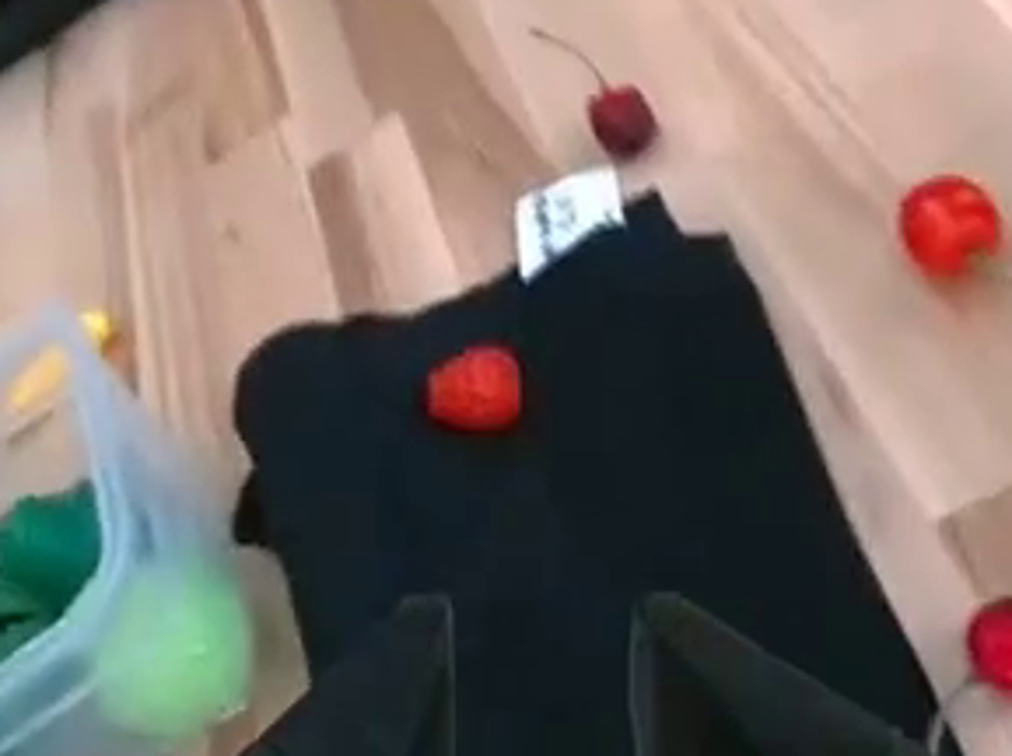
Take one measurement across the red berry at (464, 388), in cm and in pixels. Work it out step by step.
Real size ≈ 2.9 cm
Endpoints: (421, 388), (520, 388)
Size in the image = 520 - 421 = 99 px
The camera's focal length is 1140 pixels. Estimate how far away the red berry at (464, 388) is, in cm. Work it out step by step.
Distance = focal length × real size / size in the image = 1140 × 2.9 / 99 = 33.4 cm
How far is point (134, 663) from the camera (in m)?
0.29
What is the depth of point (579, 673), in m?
0.28
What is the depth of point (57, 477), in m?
0.43
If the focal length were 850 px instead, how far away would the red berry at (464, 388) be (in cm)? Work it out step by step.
Distance = focal length × real size / size in the image = 850 × 2.9 / 99 = 24.9 cm
